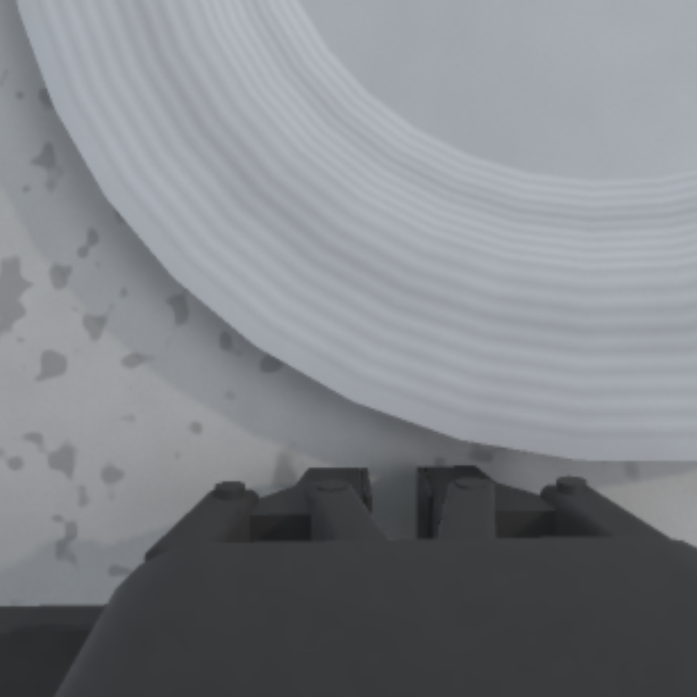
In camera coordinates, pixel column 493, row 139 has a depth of 0.15 metres.
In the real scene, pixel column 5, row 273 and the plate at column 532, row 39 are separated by 0.11 metres, point to point.
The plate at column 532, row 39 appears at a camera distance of 0.15 metres.
